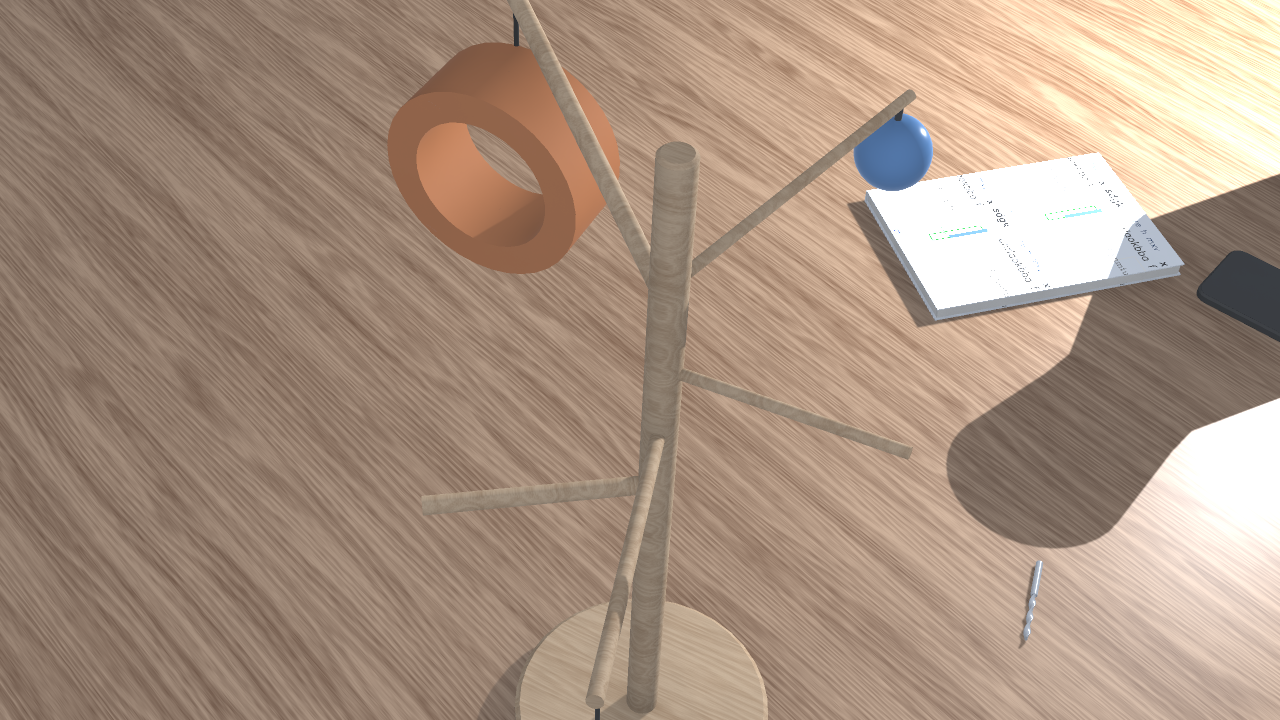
the book at 1021,235 camera range: 1.27 metres
the point at 955,223 camera range: 1.28 metres
lens-to-ball at 895,154 distance: 0.78 metres
the point at 688,657 depth from viewpoint: 0.98 metres
camera-to-point at 921,227 distance: 1.27 metres
d(the point at 1105,265, the point at 1208,279): 0.08 metres
the point at 824,3 observed depth: 1.52 metres
the point at 1105,265 depth (from camera): 1.25 metres
